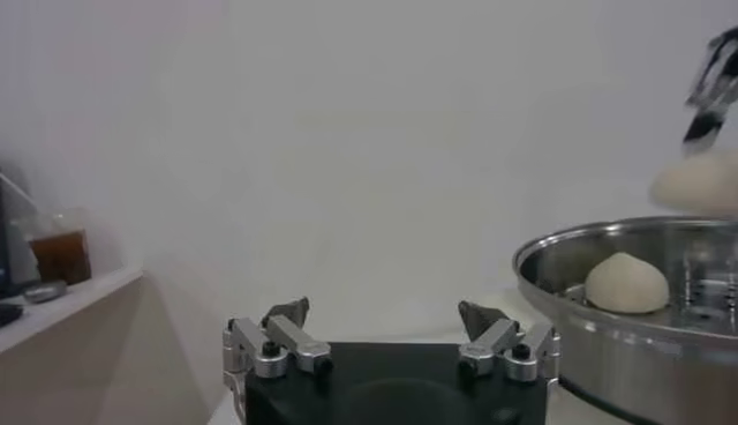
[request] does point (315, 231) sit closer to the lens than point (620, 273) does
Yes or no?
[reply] no
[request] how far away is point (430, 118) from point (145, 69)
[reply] 48.2 cm
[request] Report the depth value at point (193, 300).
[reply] 71.0 cm
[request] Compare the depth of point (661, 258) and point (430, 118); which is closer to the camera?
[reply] point (661, 258)
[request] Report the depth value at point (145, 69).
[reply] 62.7 cm
